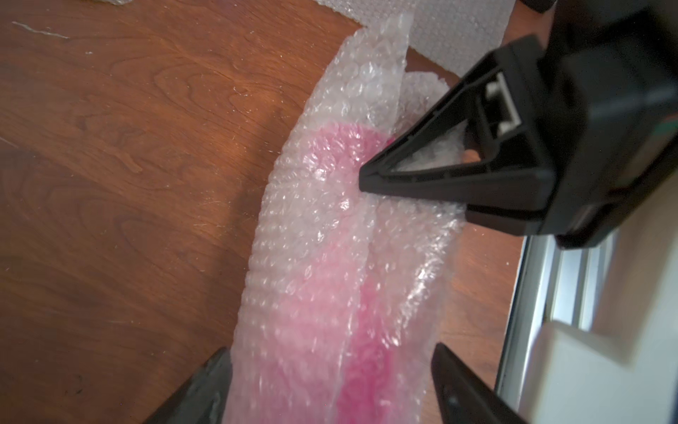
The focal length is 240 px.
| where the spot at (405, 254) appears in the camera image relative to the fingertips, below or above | above |
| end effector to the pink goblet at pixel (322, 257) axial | 0.04 meters |
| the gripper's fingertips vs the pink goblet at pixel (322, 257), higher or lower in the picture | lower |
